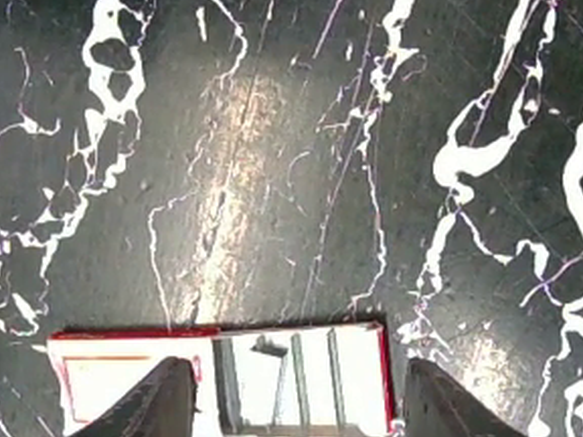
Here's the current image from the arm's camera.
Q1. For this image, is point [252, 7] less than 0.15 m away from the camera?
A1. Nope

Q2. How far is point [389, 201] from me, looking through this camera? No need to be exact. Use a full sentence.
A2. From the look of it, point [389, 201] is 0.26 m from the camera.

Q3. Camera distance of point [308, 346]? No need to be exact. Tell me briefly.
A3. The camera depth at point [308, 346] is 0.27 m.

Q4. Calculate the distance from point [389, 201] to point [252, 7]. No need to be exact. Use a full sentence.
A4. The actual distance between point [389, 201] and point [252, 7] is close to 0.08 m.

